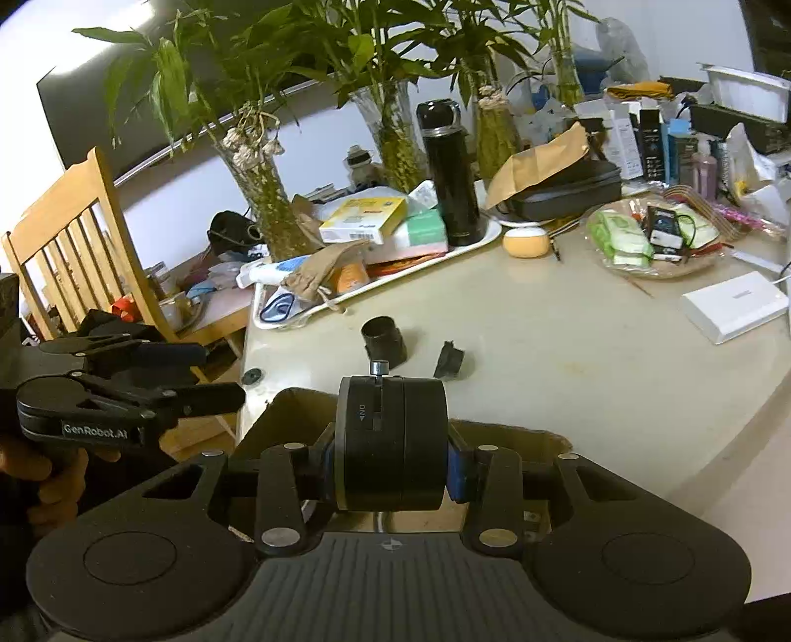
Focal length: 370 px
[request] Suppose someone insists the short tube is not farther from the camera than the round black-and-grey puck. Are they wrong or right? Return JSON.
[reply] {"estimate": "wrong"}
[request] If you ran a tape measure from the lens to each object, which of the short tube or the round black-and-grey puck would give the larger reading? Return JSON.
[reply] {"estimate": "the short tube"}
